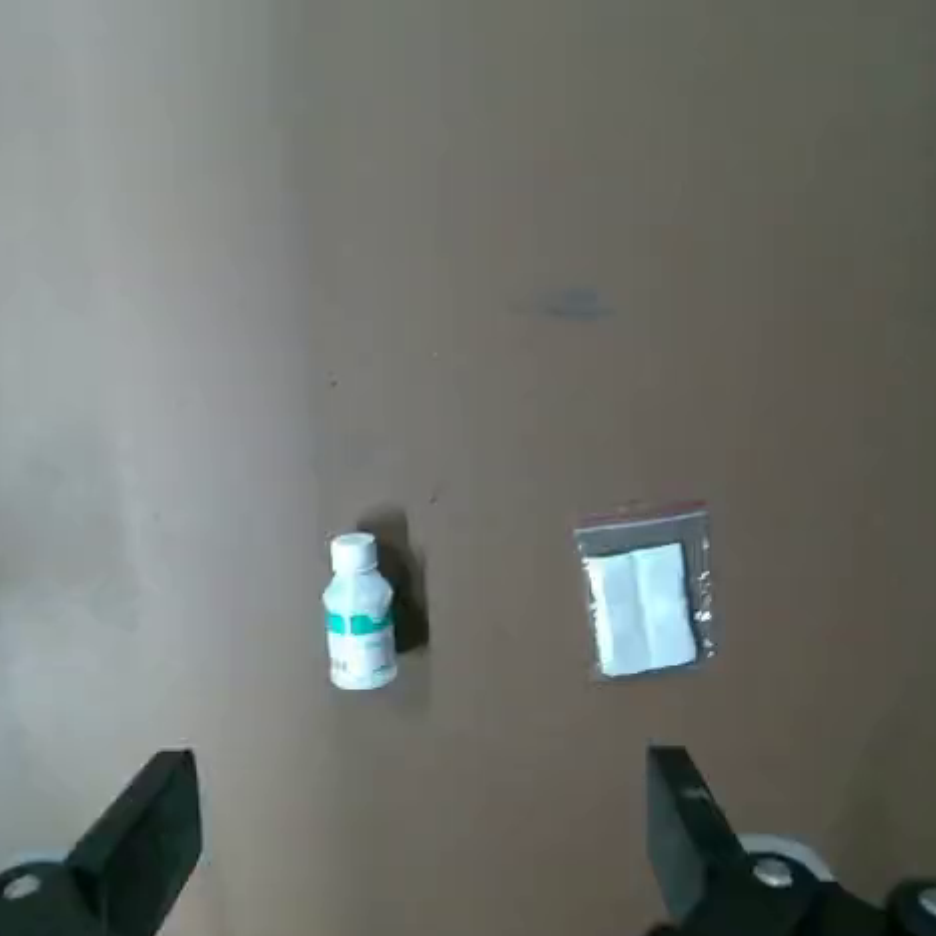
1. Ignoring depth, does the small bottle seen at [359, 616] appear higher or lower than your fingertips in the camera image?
Higher.
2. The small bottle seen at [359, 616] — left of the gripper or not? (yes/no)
Yes.
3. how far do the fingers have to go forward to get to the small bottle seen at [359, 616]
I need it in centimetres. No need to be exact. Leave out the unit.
34
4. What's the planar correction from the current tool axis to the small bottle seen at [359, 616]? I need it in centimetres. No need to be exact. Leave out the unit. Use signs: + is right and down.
-7, 7
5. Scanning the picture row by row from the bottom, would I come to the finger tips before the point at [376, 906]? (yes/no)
No.
